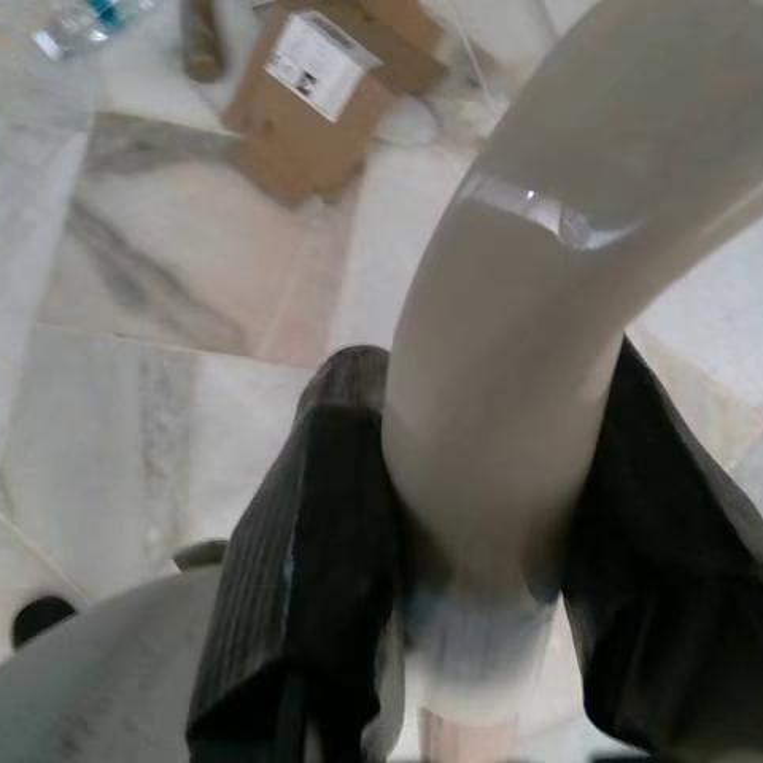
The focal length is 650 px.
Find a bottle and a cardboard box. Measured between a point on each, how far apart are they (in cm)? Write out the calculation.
Bottle: pixel (83, 26), depth ≈ 75.5 cm
Cardboard box: pixel (321, 80), depth ≈ 66.7 cm
Gap across the image ≈ 30.7 cm
Depth gap = 75.5 - 66.7 = 8.8 cm
Distance = √(gap across the image² + depth gap²) = √(30.7² + 8.8²) = 31.9 cm
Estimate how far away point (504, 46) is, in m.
0.738
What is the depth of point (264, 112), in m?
0.690
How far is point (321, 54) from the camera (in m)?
0.662
